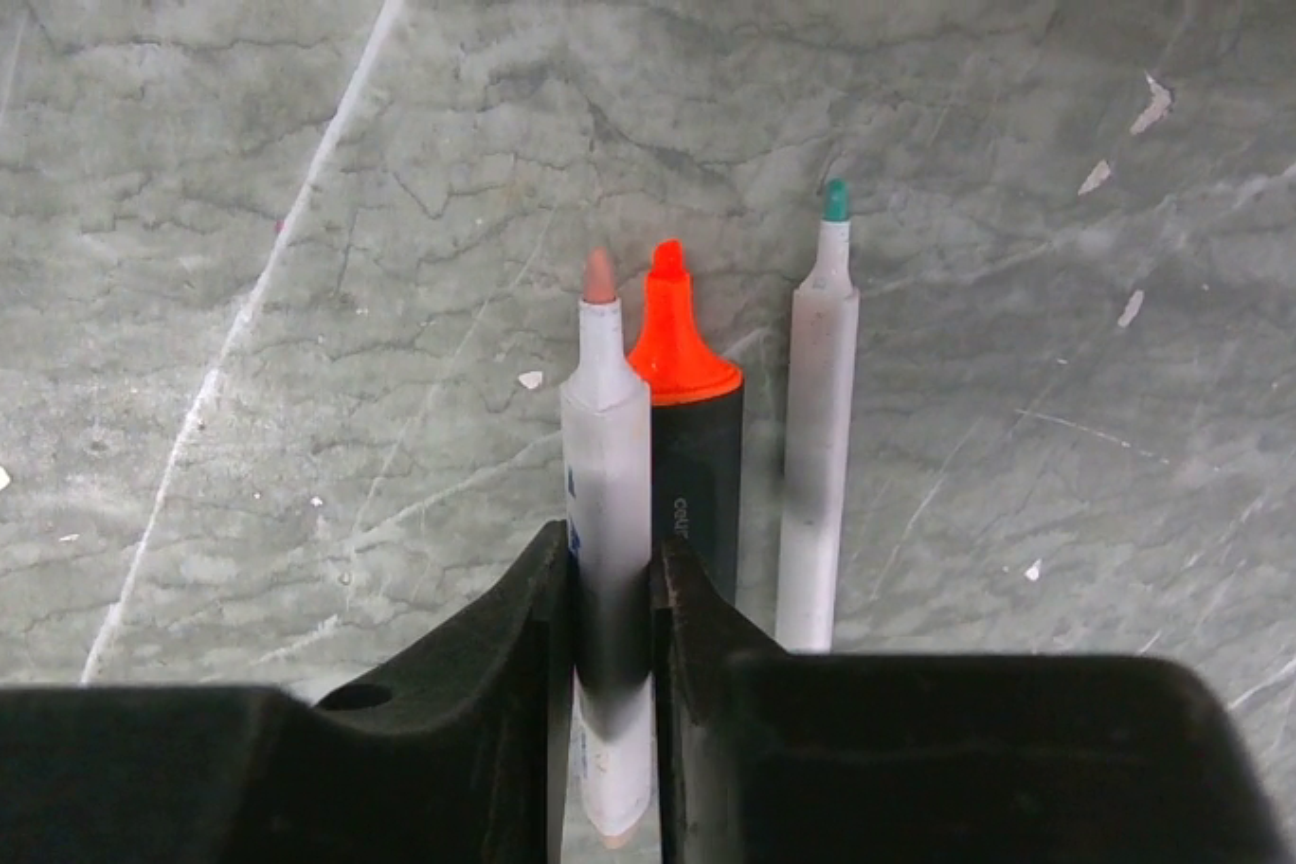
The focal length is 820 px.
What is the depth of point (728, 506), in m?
0.16
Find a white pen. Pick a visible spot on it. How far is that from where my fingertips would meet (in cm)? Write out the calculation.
Where the fingertips would meet: pixel (619, 554), depth ≈ 14.9 cm
White pen: pixel (605, 402), depth ≈ 12.3 cm
Ahead = object depth − fingertip depth = 12.3 − 14.9 = -2.6 cm
Right of the fingertips ≈ -0.1 cm
Down from the fingertips ≈ -2.6 cm
Total distance = √(ahead² + right² + down²) = √((-2.6)² + (-0.1)² + (-2.6)²) = 3.7 cm
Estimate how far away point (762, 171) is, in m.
0.15
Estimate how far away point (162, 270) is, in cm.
13.5
